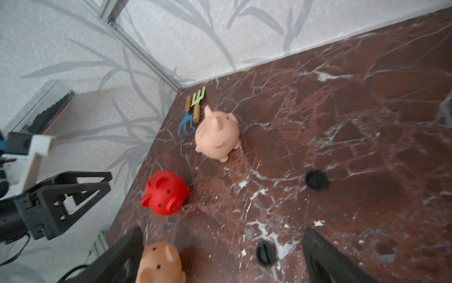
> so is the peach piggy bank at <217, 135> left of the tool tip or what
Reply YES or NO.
YES.
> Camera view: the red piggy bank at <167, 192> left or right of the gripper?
left
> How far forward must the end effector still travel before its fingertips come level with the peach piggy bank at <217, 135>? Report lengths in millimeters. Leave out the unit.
274
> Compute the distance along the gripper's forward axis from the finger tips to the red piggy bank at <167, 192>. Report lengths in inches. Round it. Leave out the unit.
9
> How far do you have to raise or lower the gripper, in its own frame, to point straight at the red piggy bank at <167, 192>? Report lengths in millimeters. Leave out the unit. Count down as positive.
189
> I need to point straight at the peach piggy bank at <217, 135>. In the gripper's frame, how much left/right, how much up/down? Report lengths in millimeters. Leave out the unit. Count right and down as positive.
[-11, 62]
